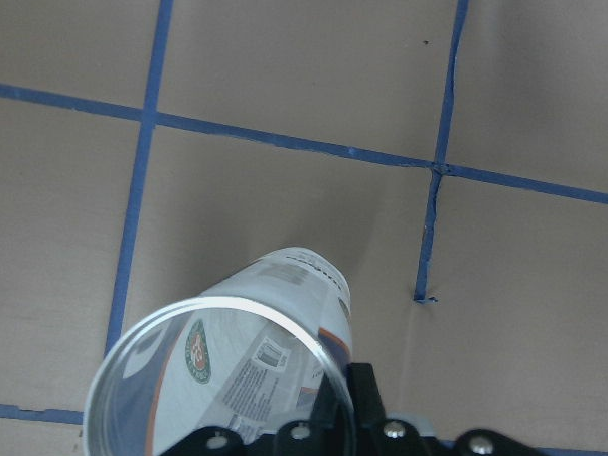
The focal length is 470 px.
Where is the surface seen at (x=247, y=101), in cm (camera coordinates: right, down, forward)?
(-4.6, -10.3, 37.9)

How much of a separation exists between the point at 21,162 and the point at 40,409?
189 mm

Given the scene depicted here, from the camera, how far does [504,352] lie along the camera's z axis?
41.1 centimetres

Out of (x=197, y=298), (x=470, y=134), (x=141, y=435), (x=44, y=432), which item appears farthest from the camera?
(x=470, y=134)

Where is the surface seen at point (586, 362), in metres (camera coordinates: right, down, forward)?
(0.258, 0.123, 0.423)

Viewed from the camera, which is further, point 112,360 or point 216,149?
point 216,149

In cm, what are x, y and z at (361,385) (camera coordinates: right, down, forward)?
(1.7, 4.7, 14.1)

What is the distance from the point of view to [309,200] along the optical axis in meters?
0.386

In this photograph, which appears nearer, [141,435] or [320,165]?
[141,435]

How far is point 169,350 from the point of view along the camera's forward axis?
20.6cm

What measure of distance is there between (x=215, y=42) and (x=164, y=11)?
4.6 cm

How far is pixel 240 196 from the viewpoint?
0.378 m

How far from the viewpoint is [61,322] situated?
359mm

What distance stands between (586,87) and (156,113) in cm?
38.2

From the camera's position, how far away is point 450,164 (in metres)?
0.404

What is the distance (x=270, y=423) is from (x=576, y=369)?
13.68 inches

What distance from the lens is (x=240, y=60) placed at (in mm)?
378

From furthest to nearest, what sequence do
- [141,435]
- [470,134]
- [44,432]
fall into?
[470,134] > [44,432] > [141,435]

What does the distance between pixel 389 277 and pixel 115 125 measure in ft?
0.831

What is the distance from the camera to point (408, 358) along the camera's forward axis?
39.9cm

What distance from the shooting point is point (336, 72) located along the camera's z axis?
0.389 metres

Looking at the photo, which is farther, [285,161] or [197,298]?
[285,161]

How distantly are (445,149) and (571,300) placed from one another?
0.181 m
